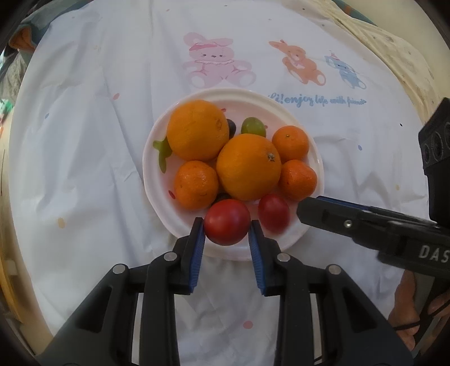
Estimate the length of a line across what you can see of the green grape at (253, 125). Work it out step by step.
True size: about 2.9 cm
Opposite edges: (241, 124), (266, 128)
Apparent size = sqrt((266 - 241)^2 + (128 - 124)^2) = 25 px
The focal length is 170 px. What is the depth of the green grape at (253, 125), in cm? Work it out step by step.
Depth = focal length * true size / apparent size = 170 * 2.9 / 25 = 19.7 cm
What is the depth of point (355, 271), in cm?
15.9
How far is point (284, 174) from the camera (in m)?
0.159
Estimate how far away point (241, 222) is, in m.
0.107
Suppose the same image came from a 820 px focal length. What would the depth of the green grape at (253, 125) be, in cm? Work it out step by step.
Depth = focal length * true size / apparent size = 820 * 2.9 / 25 = 95.1 cm
